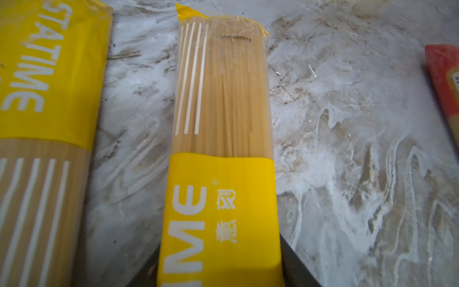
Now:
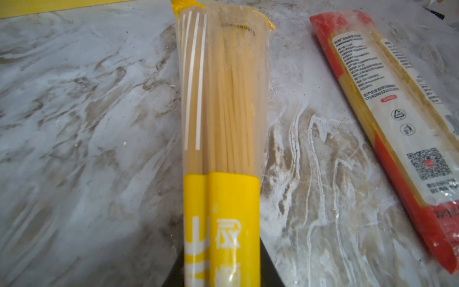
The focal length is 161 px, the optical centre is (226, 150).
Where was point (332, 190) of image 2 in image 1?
[427, 230]
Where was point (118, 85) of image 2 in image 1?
hidden
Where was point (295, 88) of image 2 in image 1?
[397, 112]
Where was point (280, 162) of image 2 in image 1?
[374, 181]
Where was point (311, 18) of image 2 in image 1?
[428, 47]
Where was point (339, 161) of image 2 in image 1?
[438, 203]
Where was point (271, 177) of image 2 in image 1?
[363, 192]
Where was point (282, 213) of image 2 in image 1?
[370, 232]
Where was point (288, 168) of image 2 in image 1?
[382, 190]
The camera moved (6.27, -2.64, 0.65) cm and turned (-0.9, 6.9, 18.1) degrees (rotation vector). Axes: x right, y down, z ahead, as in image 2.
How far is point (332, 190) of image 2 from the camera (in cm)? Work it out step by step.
In image 1: (427, 230)
Lens distortion: small, but non-square pixels can throw off triangulation
Depth by eye ≈ 14.4 cm
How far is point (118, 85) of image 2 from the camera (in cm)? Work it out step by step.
In image 1: hidden, so can't triangulate
Depth by eye ≈ 15.8 cm
